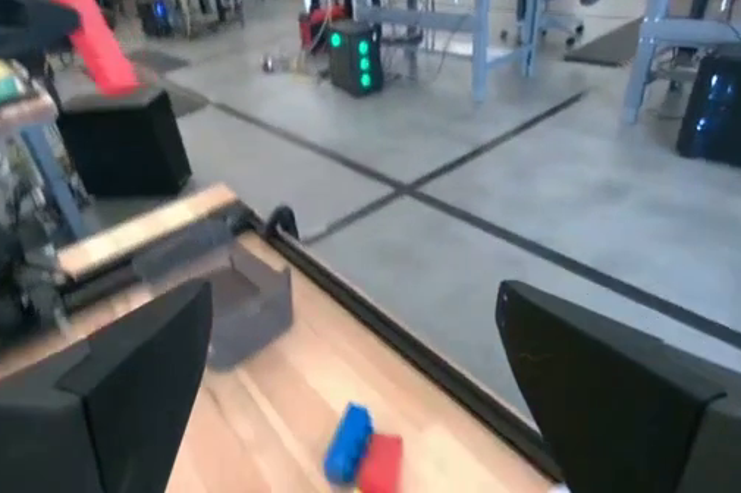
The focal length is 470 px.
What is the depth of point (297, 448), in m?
0.452
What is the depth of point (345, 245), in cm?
207.6
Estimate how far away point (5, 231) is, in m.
0.606
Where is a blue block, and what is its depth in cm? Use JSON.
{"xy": [354, 432], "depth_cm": 42.3}
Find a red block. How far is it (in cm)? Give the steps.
Position in the image: (380, 468)
Opposite edges: (361, 462), (399, 465)
Span in pixels = √((399 - 361)² + (465 - 462)²) = 38 px
True span ≈ 3.3 cm
Distance from the camera = focal length · true span / span in pixels = 470 · 3.3 / 38 = 40.8 cm
